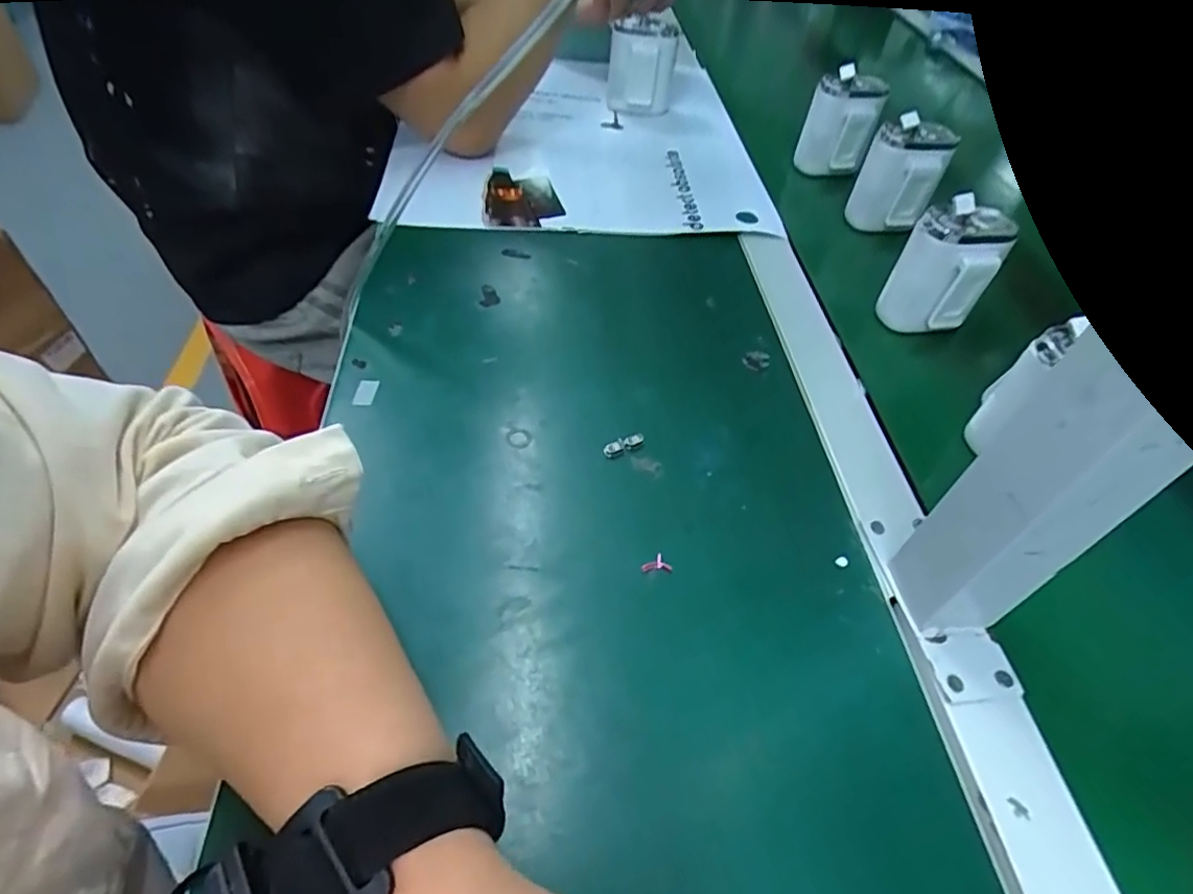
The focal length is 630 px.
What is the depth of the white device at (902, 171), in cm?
53.3
